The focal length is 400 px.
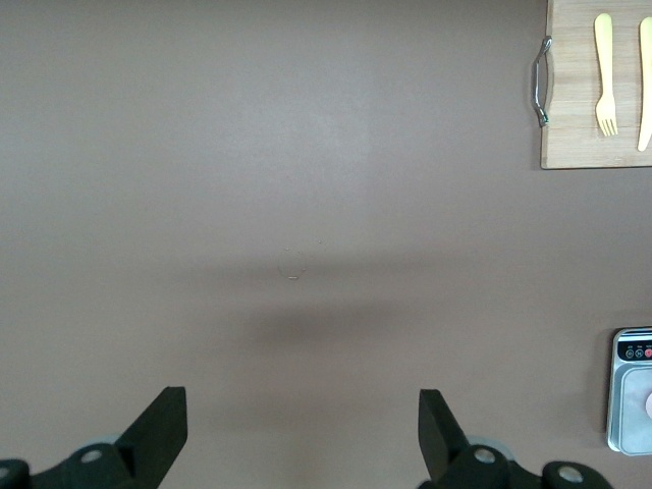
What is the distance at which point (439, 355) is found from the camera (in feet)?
1.996

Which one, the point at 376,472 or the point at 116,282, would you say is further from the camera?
the point at 376,472

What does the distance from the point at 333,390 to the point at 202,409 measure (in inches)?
8.11

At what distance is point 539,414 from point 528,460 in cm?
8.4

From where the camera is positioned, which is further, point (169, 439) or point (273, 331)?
point (273, 331)

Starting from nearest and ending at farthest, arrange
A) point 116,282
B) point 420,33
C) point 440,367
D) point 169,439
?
1. point 169,439
2. point 420,33
3. point 116,282
4. point 440,367

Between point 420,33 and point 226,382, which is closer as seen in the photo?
point 420,33

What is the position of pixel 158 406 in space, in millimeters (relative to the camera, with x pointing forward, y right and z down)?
(130, -57, 52)

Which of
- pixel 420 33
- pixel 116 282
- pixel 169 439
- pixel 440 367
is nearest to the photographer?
pixel 169 439

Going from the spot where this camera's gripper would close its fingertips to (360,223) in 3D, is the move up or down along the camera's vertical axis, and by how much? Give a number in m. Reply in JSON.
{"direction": "up", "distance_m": 0.099}

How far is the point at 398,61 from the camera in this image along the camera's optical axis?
0.538 meters

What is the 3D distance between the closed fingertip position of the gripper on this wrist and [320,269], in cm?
41.8

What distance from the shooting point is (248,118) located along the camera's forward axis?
54.4cm

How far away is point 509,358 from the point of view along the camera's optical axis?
2.012 feet

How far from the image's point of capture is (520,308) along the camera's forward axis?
1.972 ft

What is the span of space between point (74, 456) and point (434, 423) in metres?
0.103

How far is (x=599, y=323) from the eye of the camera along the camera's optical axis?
60.9 cm

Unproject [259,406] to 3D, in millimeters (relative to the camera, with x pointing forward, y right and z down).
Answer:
(613, -109, 246)

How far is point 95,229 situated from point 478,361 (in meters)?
0.604

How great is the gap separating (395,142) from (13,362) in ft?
2.142

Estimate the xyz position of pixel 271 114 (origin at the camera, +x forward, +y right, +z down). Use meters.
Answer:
(0.544, -0.080, -0.186)

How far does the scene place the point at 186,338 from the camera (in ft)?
1.941

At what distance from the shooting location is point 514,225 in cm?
58.1

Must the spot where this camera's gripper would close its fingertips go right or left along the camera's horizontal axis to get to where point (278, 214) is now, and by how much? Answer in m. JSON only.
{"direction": "left", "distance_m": 0.062}

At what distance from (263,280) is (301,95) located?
0.267 m

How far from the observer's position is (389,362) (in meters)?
0.608

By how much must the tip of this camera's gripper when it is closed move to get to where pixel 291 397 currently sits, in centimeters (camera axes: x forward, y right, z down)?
(44.8, -4.8, 16.9)
